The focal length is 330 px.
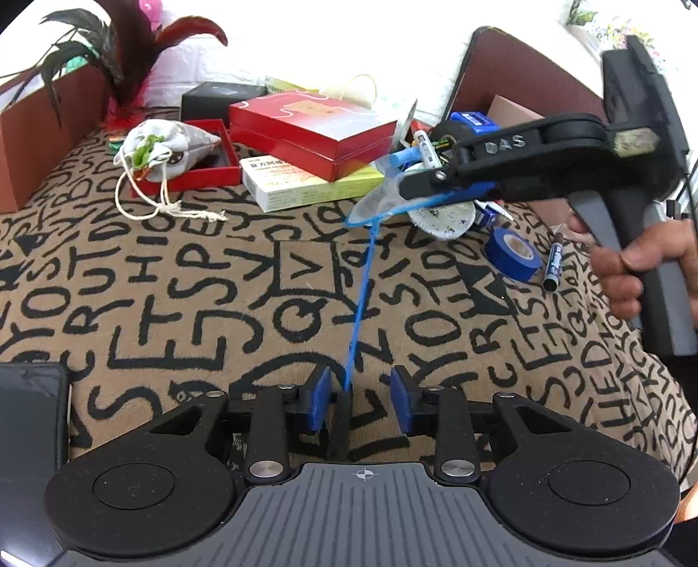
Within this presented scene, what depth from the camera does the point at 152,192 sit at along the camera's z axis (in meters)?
0.221

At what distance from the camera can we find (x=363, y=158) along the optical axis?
0.283 metres

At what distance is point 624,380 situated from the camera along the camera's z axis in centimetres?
22.7

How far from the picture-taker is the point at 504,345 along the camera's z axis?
216mm

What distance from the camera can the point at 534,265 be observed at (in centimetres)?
27.5

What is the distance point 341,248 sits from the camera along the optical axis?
0.237 metres

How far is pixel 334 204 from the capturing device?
280 millimetres

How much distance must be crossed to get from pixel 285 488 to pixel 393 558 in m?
0.026

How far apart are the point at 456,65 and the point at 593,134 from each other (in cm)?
46.4

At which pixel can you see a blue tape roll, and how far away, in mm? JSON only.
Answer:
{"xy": [512, 255], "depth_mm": 273}

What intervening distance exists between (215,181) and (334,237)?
12.1cm

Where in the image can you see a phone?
(30, 418)

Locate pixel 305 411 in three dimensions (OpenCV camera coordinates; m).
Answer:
(-0.017, 0.035, 0.095)

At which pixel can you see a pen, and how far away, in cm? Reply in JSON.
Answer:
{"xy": [553, 266], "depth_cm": 29.6}

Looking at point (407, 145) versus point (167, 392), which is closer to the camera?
point (167, 392)

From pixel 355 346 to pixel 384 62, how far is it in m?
0.475

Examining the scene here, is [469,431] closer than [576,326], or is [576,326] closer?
[469,431]

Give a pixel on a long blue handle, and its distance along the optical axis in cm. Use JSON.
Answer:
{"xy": [357, 327], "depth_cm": 19.3}

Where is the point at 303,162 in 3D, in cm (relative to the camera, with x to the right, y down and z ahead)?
(-5.0, -11.6, 26.4)

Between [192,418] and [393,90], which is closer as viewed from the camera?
[192,418]

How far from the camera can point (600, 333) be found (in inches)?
10.46
